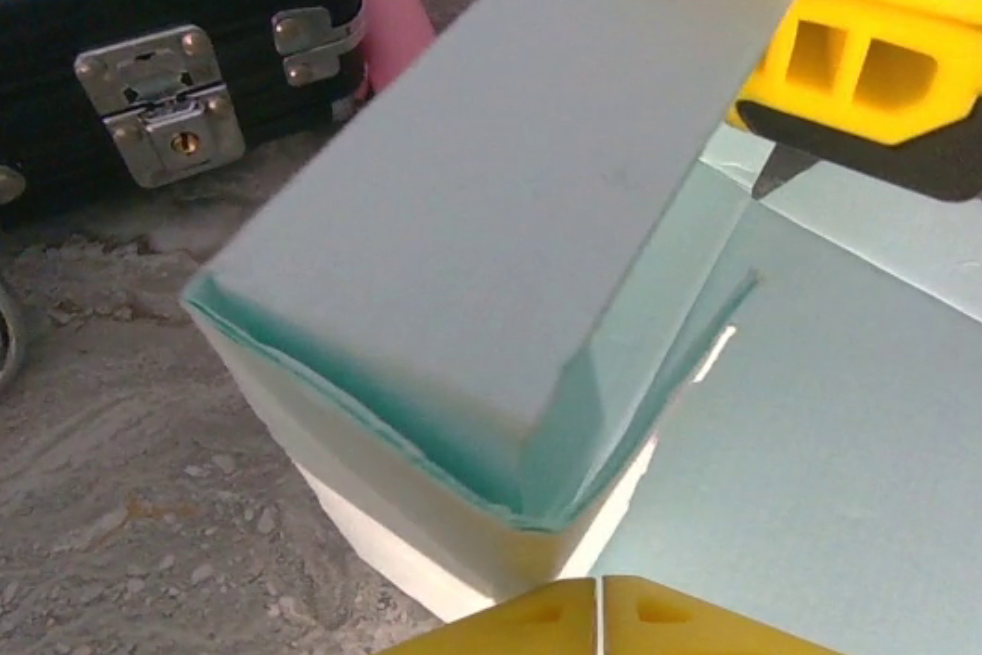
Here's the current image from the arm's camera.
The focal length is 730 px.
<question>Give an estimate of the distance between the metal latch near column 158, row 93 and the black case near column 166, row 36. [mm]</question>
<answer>14 mm.</answer>
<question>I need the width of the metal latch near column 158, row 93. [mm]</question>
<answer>26 mm.</answer>
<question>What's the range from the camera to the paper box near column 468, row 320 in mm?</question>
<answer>70 mm.</answer>
